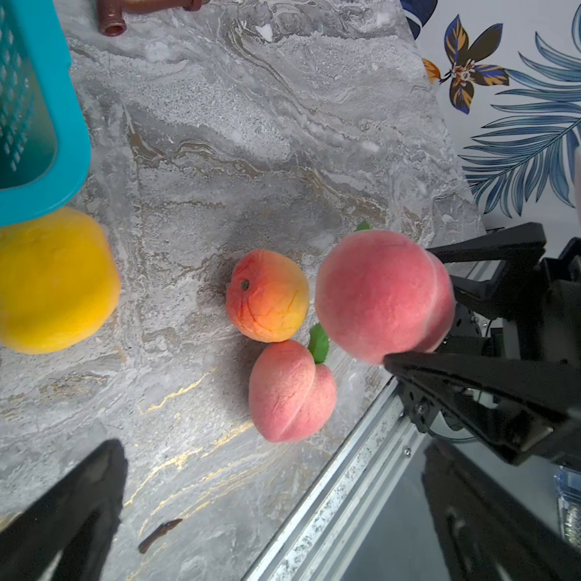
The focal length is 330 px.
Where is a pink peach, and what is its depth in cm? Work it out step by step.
Position in the image: (293, 388)
Endpoints: (249, 390), (335, 390)
Span in pixels = 335 - 249 = 86 px
Real span: about 7.0 cm
Depth = focal length * real span / span in pixels = 330 * 7.0 / 86 = 26.9 cm
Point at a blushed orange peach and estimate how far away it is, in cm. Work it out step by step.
Position in the image: (267, 291)
Endpoints: (255, 339), (281, 255)
Span in pixels = sqrt((281 - 255)^2 + (339 - 255)^2) = 88 px
Real span: about 6.6 cm
Depth = focal length * real span / span in pixels = 330 * 6.6 / 88 = 24.8 cm
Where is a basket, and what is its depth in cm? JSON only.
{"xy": [6, 35], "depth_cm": 15.7}
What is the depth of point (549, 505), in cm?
58.8
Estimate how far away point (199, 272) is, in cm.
28.3
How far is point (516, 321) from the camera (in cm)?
22.7
